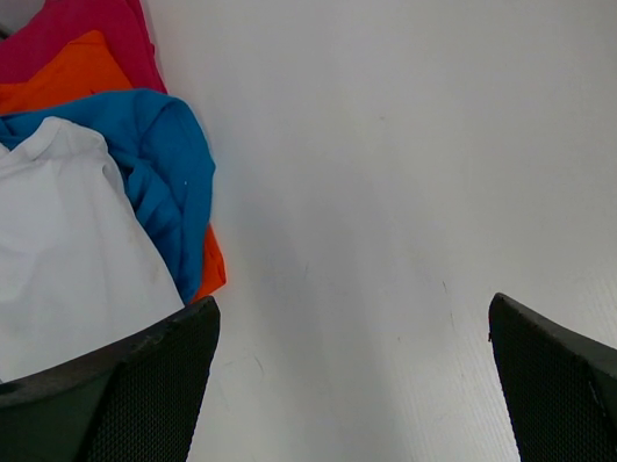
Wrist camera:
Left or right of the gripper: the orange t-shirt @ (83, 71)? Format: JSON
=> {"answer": "left"}
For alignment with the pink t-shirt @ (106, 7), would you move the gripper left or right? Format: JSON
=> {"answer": "left"}
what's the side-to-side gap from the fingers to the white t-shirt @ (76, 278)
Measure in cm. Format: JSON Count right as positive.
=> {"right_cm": -21}
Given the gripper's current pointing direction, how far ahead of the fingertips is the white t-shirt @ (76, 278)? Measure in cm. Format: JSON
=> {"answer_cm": 12}
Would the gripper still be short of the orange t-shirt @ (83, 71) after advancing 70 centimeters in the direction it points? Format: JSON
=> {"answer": false}
